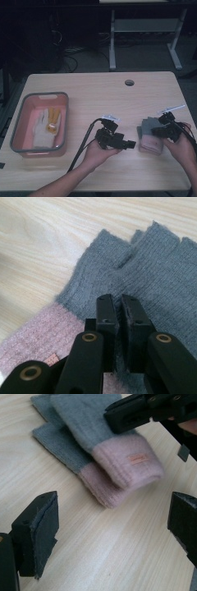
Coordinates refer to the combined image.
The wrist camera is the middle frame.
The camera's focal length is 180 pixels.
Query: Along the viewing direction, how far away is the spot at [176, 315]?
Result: about 4.0 in
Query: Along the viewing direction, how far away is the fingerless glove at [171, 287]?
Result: about 4.1 in
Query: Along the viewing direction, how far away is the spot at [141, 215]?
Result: about 6.9 in
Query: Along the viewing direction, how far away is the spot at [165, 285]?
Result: about 4.1 in
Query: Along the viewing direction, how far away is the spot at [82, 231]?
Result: about 7.1 in
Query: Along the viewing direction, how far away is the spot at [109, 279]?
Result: about 4.0 in
